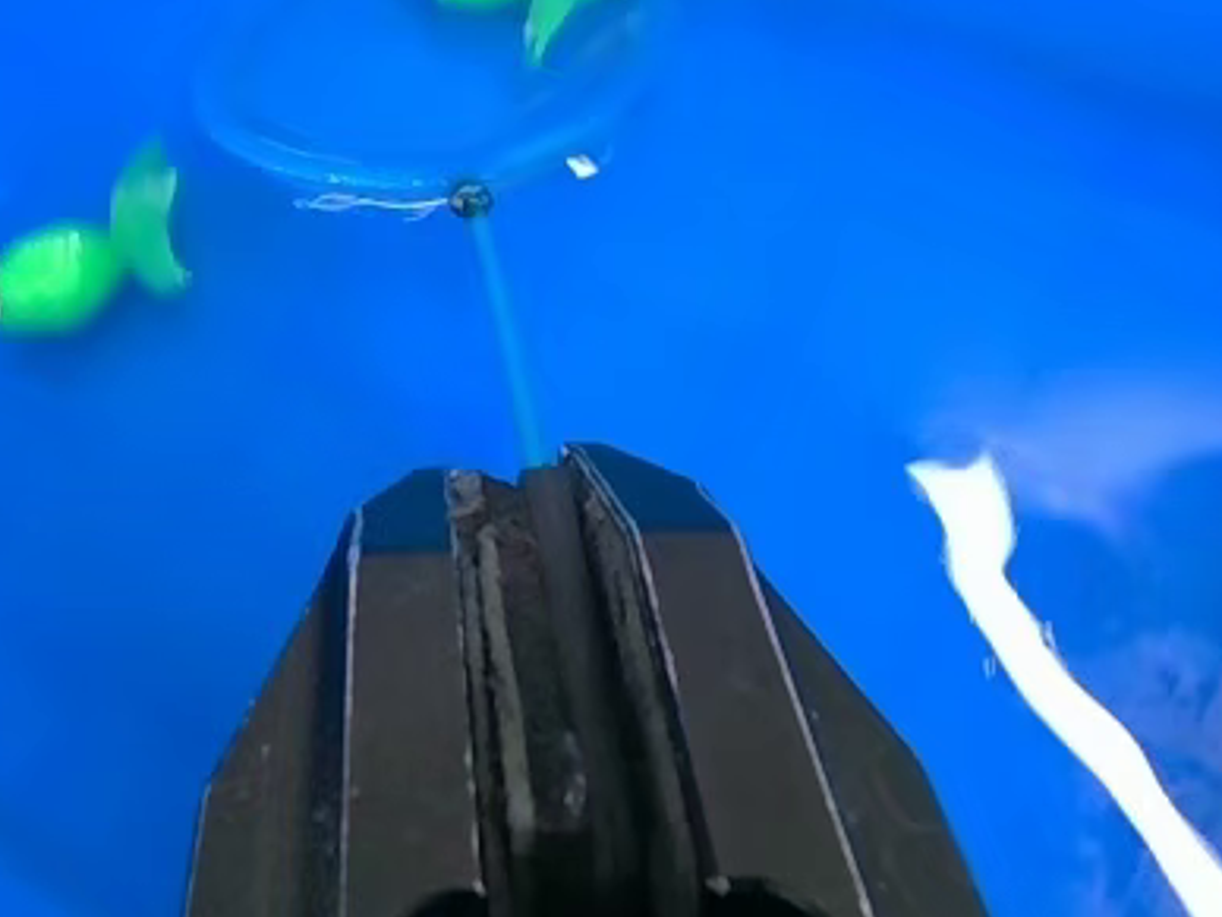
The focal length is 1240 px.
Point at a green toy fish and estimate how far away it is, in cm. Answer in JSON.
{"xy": [61, 275], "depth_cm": 17.0}
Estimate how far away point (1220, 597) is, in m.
0.128
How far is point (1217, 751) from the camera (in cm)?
12.4
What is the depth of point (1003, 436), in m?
0.139
